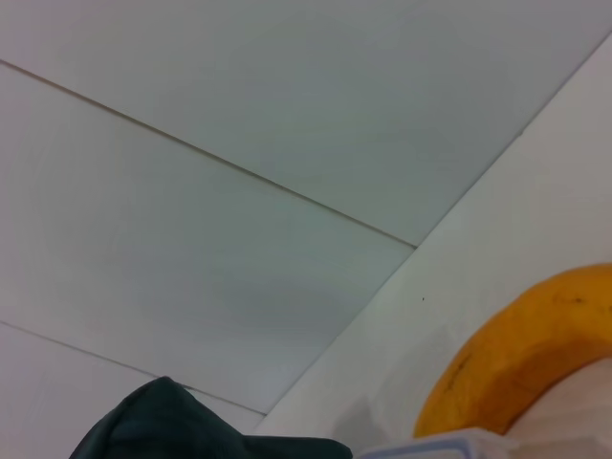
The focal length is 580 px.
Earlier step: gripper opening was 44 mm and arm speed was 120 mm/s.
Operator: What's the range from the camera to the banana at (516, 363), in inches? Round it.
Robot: 10 in
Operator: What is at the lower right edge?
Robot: A curved, banana-like object
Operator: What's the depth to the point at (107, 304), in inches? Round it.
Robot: 23 in
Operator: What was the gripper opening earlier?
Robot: The gripper opening was 44 mm.
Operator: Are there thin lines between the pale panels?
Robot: Yes, there are
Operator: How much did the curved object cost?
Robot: The photo doesn't show its price, so I can't tell.
